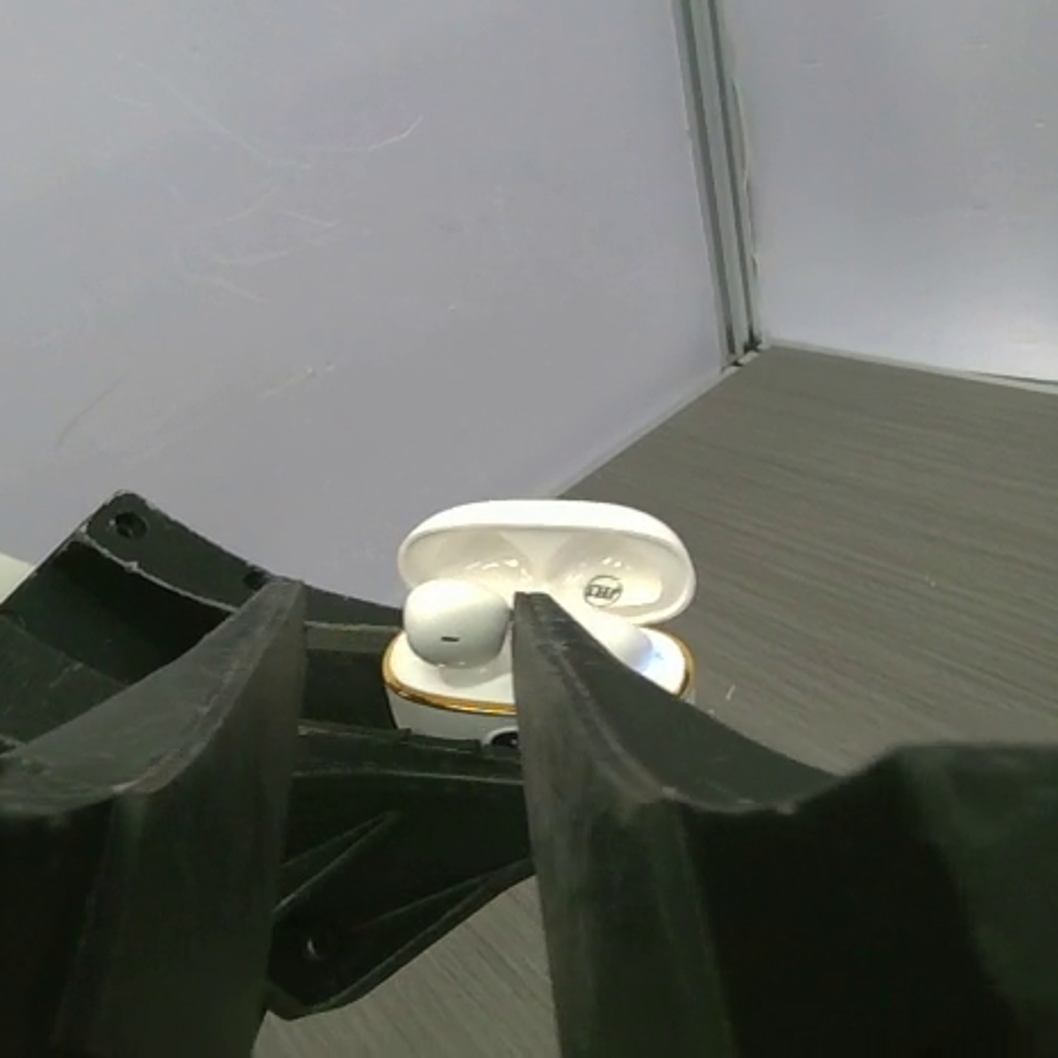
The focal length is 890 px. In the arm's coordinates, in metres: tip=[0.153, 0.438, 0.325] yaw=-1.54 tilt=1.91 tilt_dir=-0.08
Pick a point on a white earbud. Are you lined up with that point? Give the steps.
White earbud: at (453, 620)
Going straight down, the gripper lands at: (436, 699)
Gap right in the picture ≈ 0.007 m
Gap up in the picture ≈ 0.004 m
Picture right, in the arm's axes = (cos(yaw), sin(yaw)) = (cos(-1.54), sin(-1.54)) = (0.031, -1.000)
Picture up, in the arm's axes = (-sin(yaw), cos(yaw)) = (1.000, 0.031)
Move = gap right · picture right + gap up · picture up = 0.007 · (0.031, -1.000) + 0.004 · (1.000, 0.031) = (0.004, -0.007) m
Goal = tip + move = (0.153, 0.438) + (0.004, -0.007) = (0.157, 0.431) m
Length of the move = √(0.004² + (-0.007)²) = 0.008 m
Lined up (within 0.02 m)? 0.008 < 0.02, so yes
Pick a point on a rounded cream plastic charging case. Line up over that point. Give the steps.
Rounded cream plastic charging case: at (610, 558)
Going straight down, the gripper lands at: (436, 699)
Gap right in the picture ≈ 0.036 m
Gap up in the picture ≈ 0.013 m
Picture right, in the arm's axes = (cos(yaw), sin(yaw)) = (cos(-1.54), sin(-1.54)) = (0.031, -1.000)
Picture up, in the arm's axes = (-sin(yaw), cos(yaw)) = (1.000, 0.031)
Move = gap right · picture right + gap up · picture up = 0.036 · (0.031, -1.000) + 0.013 · (1.000, 0.031) = (0.014, -0.036) m
Goal = tip + move = (0.153, 0.438) + (0.014, -0.036) = (0.167, 0.402) m
Length of the move = √(0.014² + (-0.036)²) = 0.039 m
Lined up already (within 0.02 m)? 0.039 ≥ 0.02, so no
